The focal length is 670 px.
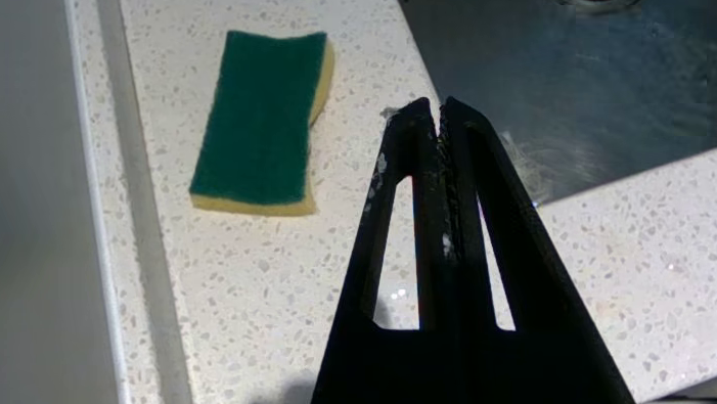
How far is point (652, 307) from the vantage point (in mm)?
304

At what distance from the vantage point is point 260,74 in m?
0.385

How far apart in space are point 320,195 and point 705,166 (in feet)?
0.647

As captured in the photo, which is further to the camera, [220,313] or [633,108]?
[633,108]

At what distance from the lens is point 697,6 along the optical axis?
61.9 centimetres

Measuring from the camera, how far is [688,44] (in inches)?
23.83

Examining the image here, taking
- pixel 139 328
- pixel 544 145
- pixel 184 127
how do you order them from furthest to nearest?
1. pixel 544 145
2. pixel 184 127
3. pixel 139 328

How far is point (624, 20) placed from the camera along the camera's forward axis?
621 mm

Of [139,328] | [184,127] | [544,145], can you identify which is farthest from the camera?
[544,145]

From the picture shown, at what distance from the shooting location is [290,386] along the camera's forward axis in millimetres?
304

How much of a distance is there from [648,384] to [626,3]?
1.492ft

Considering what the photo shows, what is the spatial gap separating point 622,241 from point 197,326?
207mm

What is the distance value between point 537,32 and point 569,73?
0.177 ft

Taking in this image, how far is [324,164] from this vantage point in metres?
0.355

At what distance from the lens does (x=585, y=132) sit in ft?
1.902

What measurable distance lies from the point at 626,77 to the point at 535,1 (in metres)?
0.118

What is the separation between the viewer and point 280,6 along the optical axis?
0.409 m

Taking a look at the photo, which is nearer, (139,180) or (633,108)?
(139,180)

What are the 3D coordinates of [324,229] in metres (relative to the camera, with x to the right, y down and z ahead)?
(-0.017, 0.014, 0.335)

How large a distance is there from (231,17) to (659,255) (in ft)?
0.921

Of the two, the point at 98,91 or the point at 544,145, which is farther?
the point at 544,145

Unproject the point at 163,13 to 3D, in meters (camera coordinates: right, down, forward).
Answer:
(-0.124, -0.119, 0.413)

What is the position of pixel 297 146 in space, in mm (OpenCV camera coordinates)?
(-33, -30, 358)
